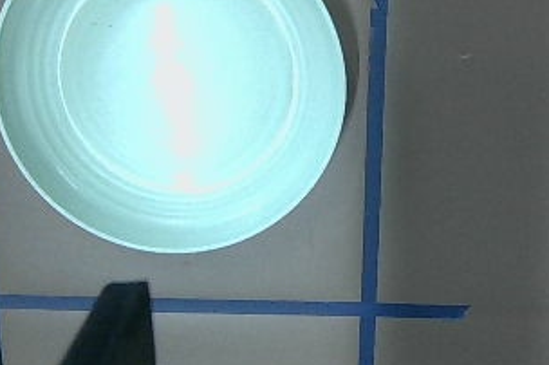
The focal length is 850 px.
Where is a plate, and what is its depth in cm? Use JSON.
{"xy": [170, 64], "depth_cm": 48.3}
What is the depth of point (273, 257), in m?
0.519
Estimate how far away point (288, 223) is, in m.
0.514
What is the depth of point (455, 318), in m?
0.528
